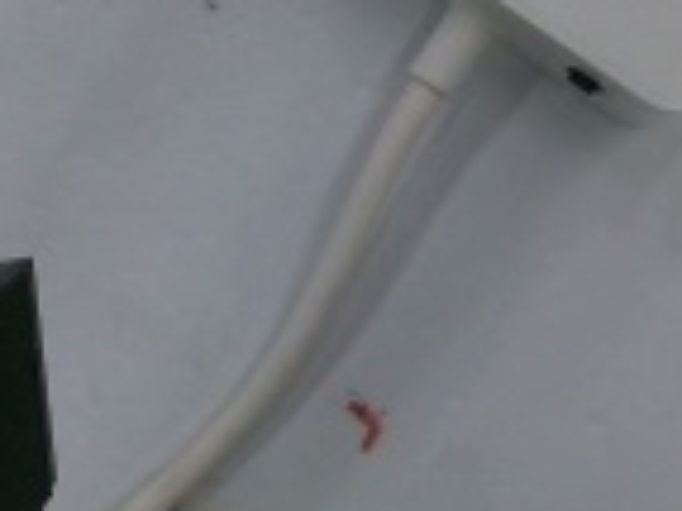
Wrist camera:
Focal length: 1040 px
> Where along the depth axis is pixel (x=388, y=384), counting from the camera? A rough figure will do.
9 in
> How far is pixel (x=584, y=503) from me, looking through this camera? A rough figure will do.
9 in
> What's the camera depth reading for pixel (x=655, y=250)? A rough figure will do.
9 in
